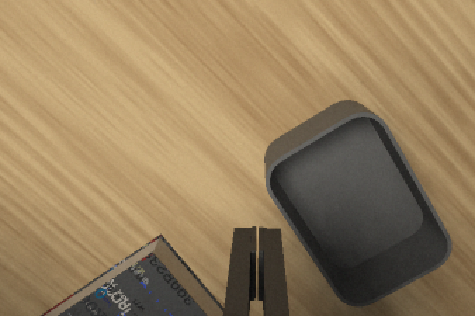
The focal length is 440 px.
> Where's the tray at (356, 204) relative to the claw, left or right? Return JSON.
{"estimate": "right"}
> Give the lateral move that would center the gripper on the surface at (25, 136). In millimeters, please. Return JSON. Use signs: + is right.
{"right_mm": -155}
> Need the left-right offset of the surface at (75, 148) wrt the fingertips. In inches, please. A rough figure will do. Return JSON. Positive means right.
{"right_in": -5}
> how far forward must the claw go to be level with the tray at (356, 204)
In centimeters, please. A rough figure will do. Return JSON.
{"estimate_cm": 13}
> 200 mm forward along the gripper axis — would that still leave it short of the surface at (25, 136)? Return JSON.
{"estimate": false}
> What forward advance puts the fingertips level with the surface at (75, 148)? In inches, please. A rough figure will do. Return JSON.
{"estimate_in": 5}
